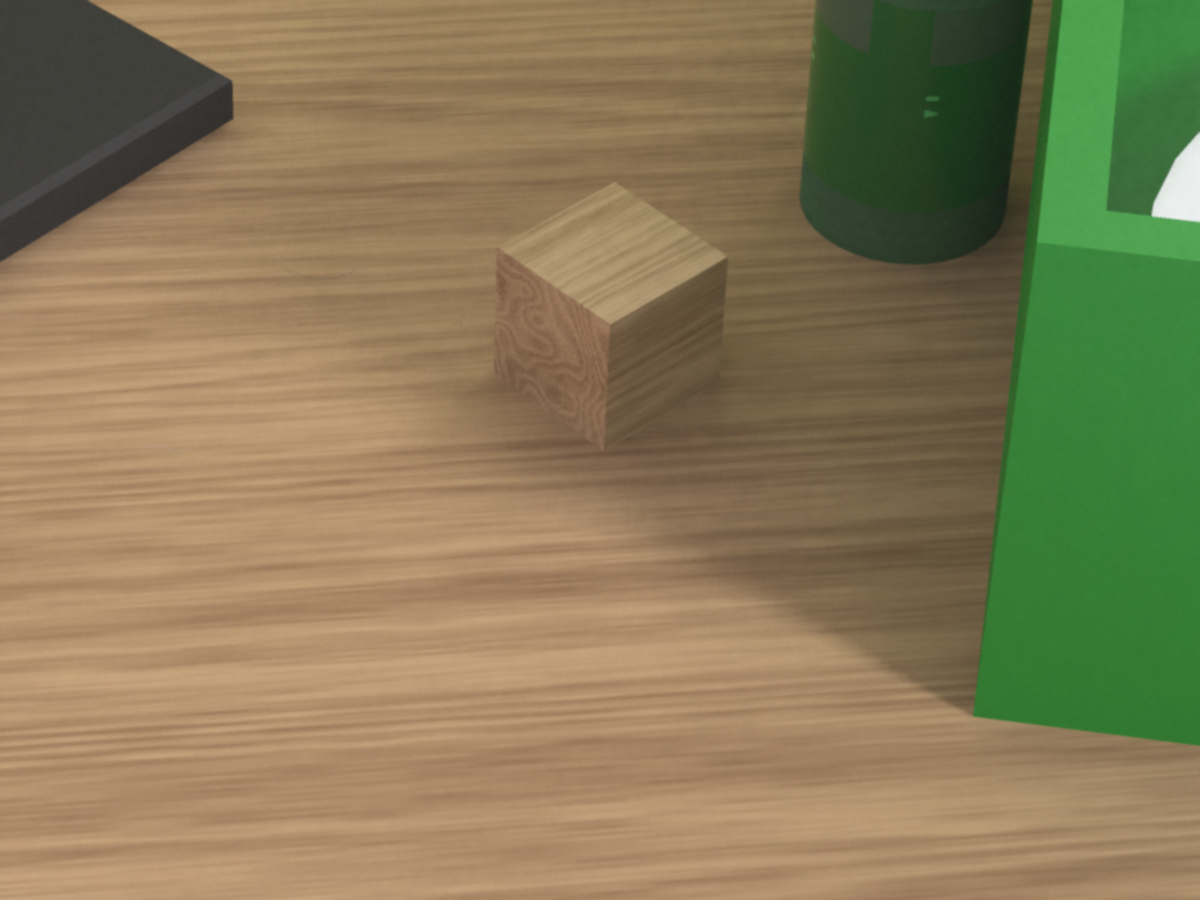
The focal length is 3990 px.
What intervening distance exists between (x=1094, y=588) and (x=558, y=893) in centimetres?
11.9

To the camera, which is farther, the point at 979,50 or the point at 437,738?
the point at 979,50

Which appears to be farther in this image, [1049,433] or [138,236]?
[138,236]

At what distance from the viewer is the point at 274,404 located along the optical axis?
86.4cm

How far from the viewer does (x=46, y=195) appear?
0.897 m

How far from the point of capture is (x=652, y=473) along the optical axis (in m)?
0.851

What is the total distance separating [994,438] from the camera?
2.833 ft

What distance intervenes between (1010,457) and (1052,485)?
0.40 inches

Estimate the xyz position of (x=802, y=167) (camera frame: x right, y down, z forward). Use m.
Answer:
(0.047, -0.065, 0.920)

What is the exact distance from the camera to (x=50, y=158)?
0.903 meters

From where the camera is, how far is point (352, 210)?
0.917 meters

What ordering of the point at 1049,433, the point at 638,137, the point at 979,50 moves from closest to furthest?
1. the point at 1049,433
2. the point at 979,50
3. the point at 638,137

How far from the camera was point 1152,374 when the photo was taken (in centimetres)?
73.5

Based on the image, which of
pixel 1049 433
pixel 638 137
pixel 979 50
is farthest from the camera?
pixel 638 137

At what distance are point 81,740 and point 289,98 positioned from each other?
0.719ft

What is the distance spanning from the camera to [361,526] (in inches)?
32.86

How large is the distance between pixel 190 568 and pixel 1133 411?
0.668 feet

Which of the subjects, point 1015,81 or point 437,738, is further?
point 1015,81

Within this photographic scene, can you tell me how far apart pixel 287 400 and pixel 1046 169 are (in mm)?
202

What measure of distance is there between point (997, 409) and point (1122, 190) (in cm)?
8.5

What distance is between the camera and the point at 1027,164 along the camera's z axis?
0.940 m

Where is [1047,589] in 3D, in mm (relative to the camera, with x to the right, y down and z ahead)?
(87, 27, 773)

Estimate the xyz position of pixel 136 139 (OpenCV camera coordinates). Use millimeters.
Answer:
(-106, -71, 913)
